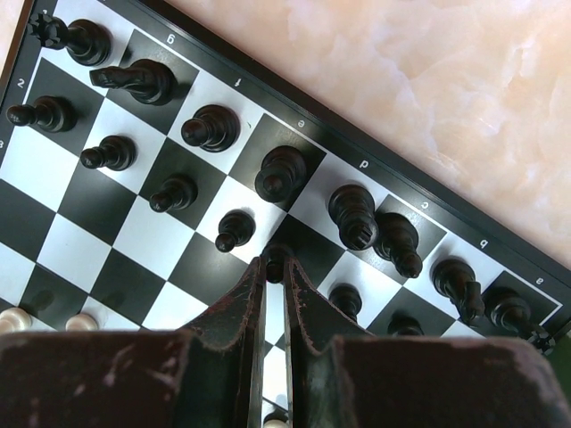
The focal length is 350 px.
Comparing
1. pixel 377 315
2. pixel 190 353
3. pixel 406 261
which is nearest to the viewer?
pixel 190 353

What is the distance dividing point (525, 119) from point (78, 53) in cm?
18.9

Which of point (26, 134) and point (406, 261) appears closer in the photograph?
point (406, 261)

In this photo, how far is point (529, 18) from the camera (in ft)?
0.463

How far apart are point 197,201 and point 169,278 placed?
0.142ft

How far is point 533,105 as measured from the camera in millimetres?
150

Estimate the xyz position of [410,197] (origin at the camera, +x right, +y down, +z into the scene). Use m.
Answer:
(0.054, -0.008, 0.149)

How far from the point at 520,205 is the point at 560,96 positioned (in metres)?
0.049

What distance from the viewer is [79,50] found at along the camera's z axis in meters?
0.136

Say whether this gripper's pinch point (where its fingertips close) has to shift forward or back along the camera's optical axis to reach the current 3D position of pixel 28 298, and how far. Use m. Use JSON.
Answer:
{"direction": "forward", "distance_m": 0.036}

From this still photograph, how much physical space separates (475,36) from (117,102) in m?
0.155

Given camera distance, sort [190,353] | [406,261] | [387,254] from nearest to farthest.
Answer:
1. [190,353]
2. [406,261]
3. [387,254]

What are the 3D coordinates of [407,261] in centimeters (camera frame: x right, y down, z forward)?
(4.3, 1.6, 12.4)

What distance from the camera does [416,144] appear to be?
15.9 centimetres

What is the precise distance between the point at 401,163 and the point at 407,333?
0.078m

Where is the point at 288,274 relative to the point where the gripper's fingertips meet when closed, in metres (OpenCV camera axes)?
(0.005, -0.001, -0.029)

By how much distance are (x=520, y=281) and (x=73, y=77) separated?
0.217 metres

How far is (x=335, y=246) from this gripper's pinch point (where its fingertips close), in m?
0.029

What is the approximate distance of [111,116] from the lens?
0.153 metres

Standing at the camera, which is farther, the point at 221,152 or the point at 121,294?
the point at 121,294

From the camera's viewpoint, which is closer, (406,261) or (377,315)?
(406,261)

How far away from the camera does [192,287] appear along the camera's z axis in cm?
17.3

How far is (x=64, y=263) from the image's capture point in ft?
0.580

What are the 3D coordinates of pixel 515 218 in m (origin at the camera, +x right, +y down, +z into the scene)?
(0.109, 0.001, 0.163)

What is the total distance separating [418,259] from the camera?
12.4cm

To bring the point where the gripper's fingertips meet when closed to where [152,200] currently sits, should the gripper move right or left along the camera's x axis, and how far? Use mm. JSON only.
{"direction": "left", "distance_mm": 49}

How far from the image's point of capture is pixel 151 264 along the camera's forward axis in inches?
6.75
